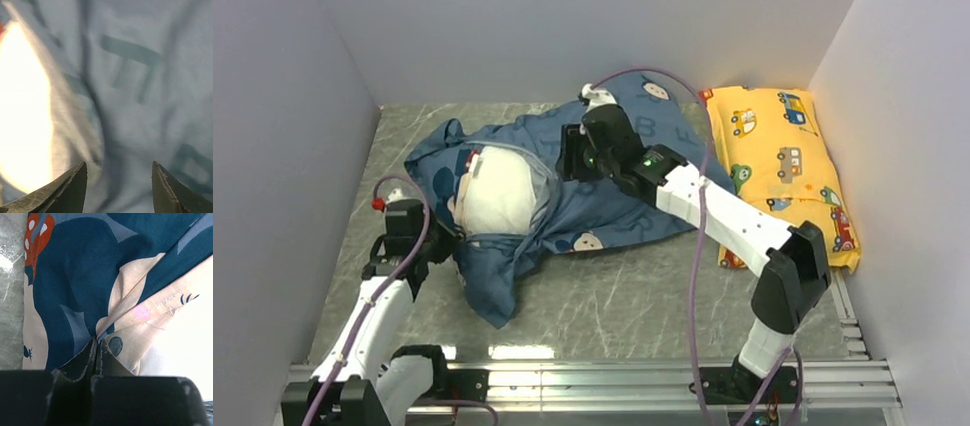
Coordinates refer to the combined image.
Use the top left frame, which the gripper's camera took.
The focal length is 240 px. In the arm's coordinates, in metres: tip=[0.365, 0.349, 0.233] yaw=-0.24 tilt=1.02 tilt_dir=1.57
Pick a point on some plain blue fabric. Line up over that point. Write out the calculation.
Plain blue fabric: pixel (200, 86)
Going straight down, the gripper lands at: (135, 167)
Gap right in the picture ≈ 0.050 m
Gap up in the picture ≈ 0.053 m
Picture right, in the arm's axes = (cos(yaw), sin(yaw)) = (cos(-0.24), sin(-0.24)) = (0.971, -0.238)
Picture up, in the arm's axes = (-sin(yaw), cos(yaw)) = (0.238, 0.971)
Move = gap right × picture right + gap up × picture up = 0.050 × (0.971, -0.238) + 0.053 × (0.238, 0.971) = (0.061, 0.040) m
Target = tip + move = (0.365, 0.349) + (0.061, 0.040) = (0.426, 0.389) m
Distance to move = √(0.061² + 0.040²) = 0.073 m
Lined up before moving (within 0.02 m)? 0.073 ≥ 0.02, so no
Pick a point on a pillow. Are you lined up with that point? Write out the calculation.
Pillow: pixel (14, 116)
Going straight down, the gripper lands at: (135, 167)
Gap right in the picture ≈ -0.125 m
Gap up in the picture ≈ 0.048 m
Picture right, in the arm's axes = (cos(yaw), sin(yaw)) = (cos(-0.24), sin(-0.24)) = (0.971, -0.238)
Picture up, in the arm's axes = (-sin(yaw), cos(yaw)) = (0.238, 0.971)
Move = gap right × picture right + gap up × picture up = -0.125 × (0.971, -0.238) + 0.048 × (0.238, 0.971) = (-0.110, 0.076) m
Target = tip + move = (0.365, 0.349) + (-0.110, 0.076) = (0.255, 0.425) m
Distance to move = √((-0.110)² + 0.076²) = 0.134 m
Lined up (within 0.02 m)? 0.134 ≥ 0.02, so no
